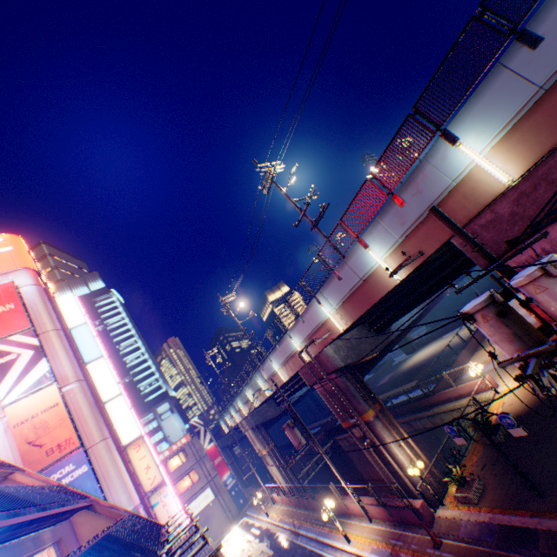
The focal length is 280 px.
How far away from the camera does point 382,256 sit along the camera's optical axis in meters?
12.0

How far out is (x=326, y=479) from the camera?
4425 cm

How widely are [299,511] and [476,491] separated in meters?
18.3

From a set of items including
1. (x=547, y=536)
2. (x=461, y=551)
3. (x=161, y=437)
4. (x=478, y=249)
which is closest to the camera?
(x=478, y=249)

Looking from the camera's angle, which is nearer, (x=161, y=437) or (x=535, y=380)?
(x=535, y=380)

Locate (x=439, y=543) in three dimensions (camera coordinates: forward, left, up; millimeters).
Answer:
(11898, -6860, -11322)

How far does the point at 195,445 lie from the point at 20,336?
97.7 ft

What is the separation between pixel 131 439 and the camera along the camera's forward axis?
19859 mm

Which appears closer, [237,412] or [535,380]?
[535,380]

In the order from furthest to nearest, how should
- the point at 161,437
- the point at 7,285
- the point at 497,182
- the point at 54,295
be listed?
the point at 161,437
the point at 54,295
the point at 7,285
the point at 497,182

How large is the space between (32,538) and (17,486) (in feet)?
5.57

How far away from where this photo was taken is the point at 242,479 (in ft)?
171

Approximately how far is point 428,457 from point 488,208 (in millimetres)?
27143

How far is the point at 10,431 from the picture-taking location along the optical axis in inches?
667

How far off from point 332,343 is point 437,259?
7470 millimetres

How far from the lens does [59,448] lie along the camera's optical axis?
16500 mm

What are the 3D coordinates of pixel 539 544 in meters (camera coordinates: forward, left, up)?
(9.12, -8.53, -8.70)

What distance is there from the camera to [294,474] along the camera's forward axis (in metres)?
32.9

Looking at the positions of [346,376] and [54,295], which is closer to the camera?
[346,376]

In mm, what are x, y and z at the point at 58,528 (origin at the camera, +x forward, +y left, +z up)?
(11266, 8889, -10121)

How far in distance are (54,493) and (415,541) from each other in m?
15.7

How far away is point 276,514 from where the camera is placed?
92.2 feet

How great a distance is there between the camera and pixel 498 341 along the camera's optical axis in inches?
236
